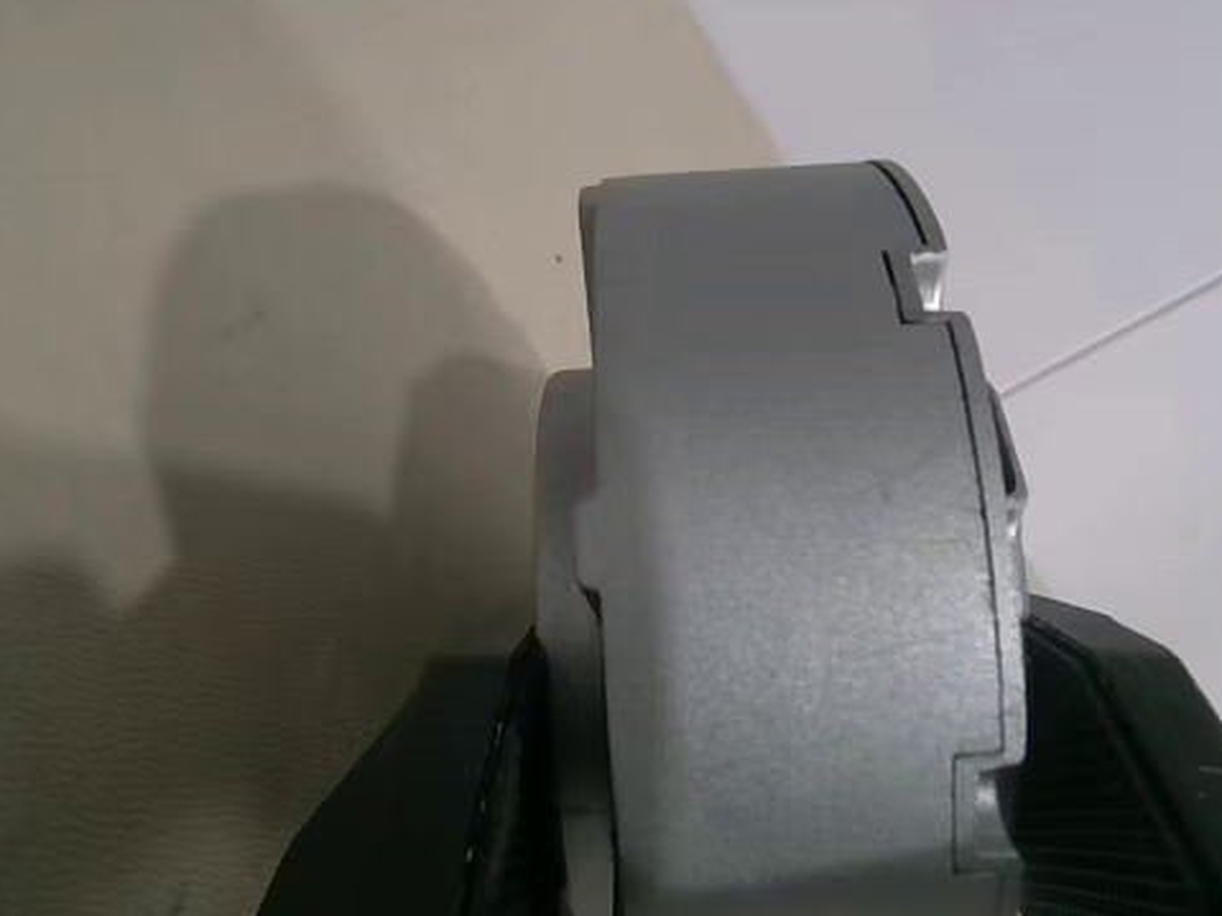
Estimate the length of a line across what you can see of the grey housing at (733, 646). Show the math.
Real size: about 3.6 cm
Endpoints: (547, 649), (1019, 642)
Size in pixels = sqrt((1019 - 547)^2 + (649 - 642)^2) = 472 px
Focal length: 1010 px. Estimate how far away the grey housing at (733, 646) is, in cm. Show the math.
Depth = focal length * real size / size in pixels = 1010 * 3.6 / 472 = 7.7 cm
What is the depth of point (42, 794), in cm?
8.3
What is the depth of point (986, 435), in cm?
7.5
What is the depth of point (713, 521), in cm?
7.1
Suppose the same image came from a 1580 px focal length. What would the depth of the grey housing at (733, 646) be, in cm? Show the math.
Depth = focal length * real size / size in pixels = 1580 * 3.6 / 472 = 12.1 cm
